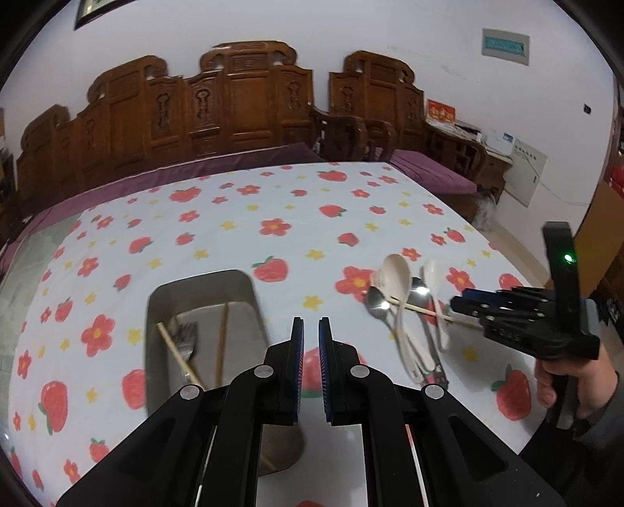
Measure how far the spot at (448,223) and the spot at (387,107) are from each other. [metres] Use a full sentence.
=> A string stretched from the spot at (448,223) to the spot at (387,107) would measure 1.180 metres.
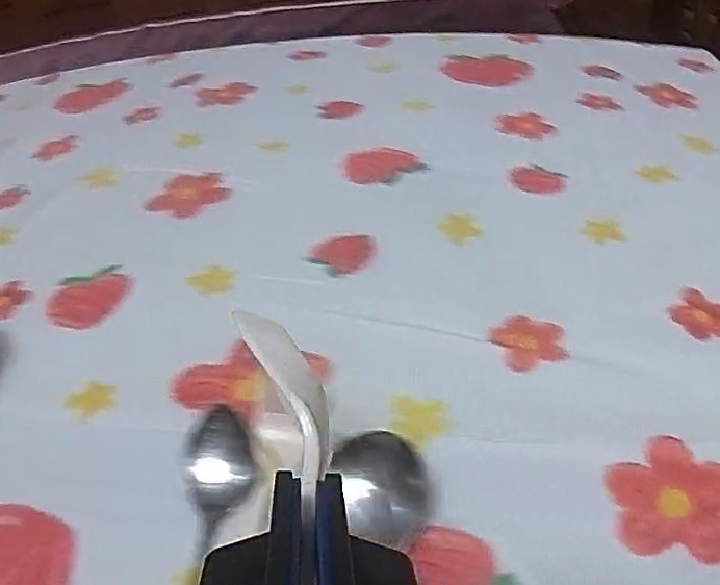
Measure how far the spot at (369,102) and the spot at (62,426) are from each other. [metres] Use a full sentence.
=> A string stretched from the spot at (369,102) to the spot at (62,426) would measure 0.343 metres.
